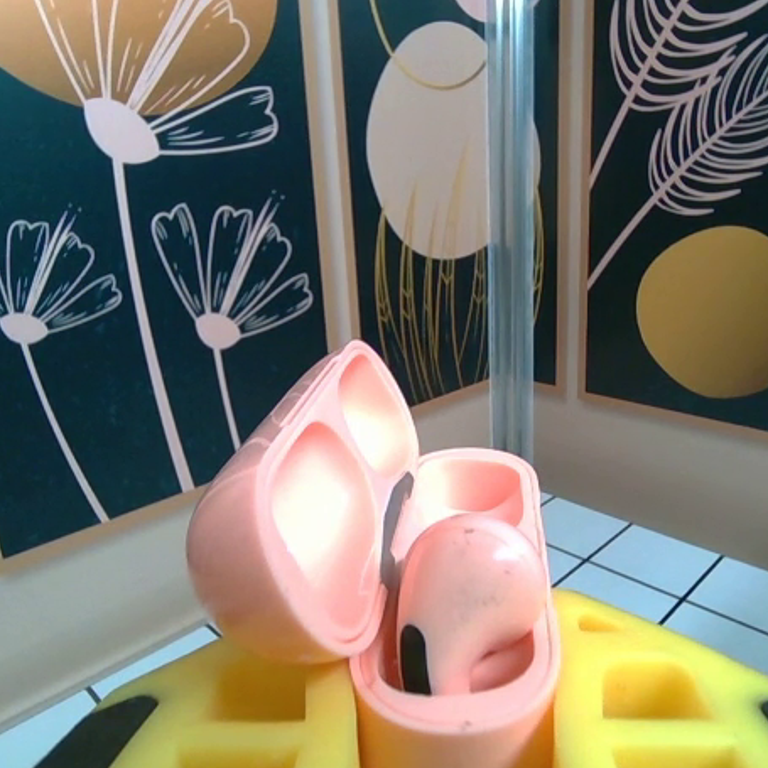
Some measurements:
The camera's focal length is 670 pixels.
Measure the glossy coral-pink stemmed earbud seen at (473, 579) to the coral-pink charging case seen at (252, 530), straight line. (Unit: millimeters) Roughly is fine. about 22 mm
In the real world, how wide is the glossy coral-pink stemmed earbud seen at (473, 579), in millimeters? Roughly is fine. about 15 mm
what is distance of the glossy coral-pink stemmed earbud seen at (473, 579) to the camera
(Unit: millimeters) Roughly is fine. about 65 mm
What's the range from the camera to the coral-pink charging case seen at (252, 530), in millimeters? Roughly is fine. about 57 mm
